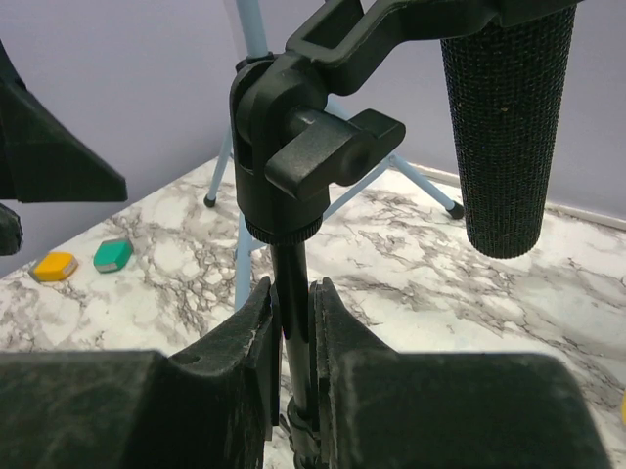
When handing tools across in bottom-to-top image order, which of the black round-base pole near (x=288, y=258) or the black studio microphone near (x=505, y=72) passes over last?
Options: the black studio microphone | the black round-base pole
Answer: the black studio microphone
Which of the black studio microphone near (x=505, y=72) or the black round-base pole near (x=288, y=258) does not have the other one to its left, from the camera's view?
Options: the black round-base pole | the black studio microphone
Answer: the black round-base pole
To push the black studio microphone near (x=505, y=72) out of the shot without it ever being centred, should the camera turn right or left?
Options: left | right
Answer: left
